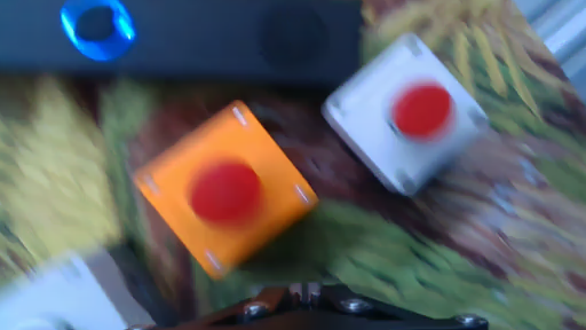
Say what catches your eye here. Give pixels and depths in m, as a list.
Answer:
- speaker (231, 32): 0.315 m
- knob (97, 26): 0.308 m
- orange box (227, 188): 0.280 m

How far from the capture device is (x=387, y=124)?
0.998 ft

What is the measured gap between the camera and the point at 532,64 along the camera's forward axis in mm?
377

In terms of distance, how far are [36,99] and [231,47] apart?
0.146 metres

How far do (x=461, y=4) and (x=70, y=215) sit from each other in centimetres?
31.5

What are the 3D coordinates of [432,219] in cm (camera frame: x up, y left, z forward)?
(-3.9, -10.1, 37.2)

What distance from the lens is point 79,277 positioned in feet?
0.932

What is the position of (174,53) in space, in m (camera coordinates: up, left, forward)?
(0.067, 0.071, 0.313)

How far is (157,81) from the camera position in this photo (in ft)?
1.191

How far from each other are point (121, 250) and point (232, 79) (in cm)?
13.3

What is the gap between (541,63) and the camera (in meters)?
0.377

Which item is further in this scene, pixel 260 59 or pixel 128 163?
pixel 128 163

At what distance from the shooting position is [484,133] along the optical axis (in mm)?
375

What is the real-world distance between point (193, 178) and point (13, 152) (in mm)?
156

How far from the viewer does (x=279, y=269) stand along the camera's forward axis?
1.205 feet

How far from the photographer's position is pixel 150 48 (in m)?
0.312

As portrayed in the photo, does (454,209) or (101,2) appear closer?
(101,2)
